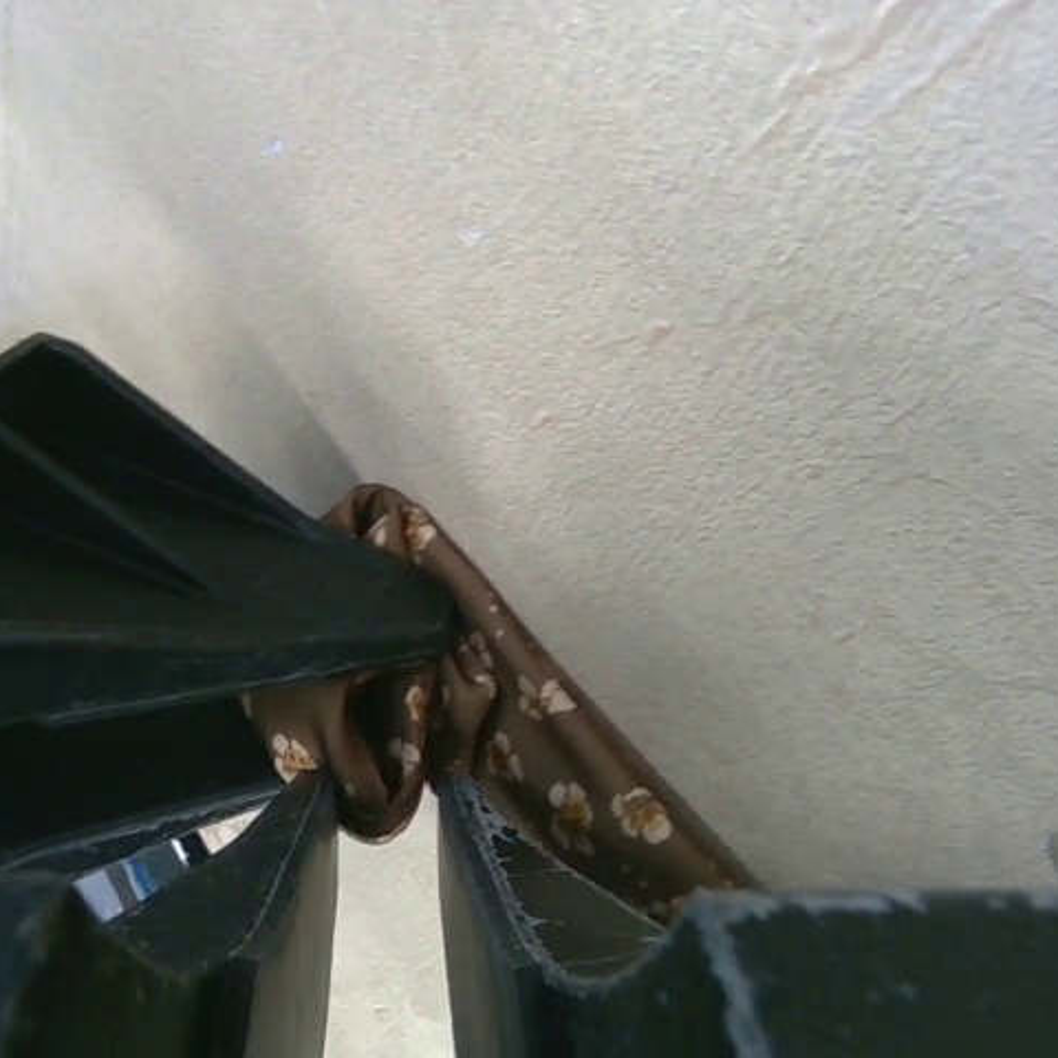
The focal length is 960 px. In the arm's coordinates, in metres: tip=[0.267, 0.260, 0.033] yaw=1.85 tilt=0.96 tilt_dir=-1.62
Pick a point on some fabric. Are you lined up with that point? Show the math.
Fabric: at (483, 717)
Going straight down, the gripper lands at: (472, 733)
Offset right in the image ≈ 0.002 m
Offset up in the image ≈ 0.004 m
Image right, in the arm's axes = (cos(yaw), sin(yaw)) = (cos(1.85), sin(1.85)) = (-0.276, 0.961)
Image up, in the arm's axes = (-sin(yaw), cos(yaw)) = (-0.961, -0.276)
Move = offset right × image right + offset up × image up = 0.002 × (-0.276, 0.961) + 0.004 × (-0.961, -0.276) = (-0.004, 0.001) m
Target = tip + move = (0.267, 0.260) + (-0.004, 0.001) = (0.263, 0.261) m
Distance to move = √((-0.004)² + 0.001²) = 0.004 m
Lined up (within 0.02 m)? 0.004 < 0.02, so yes
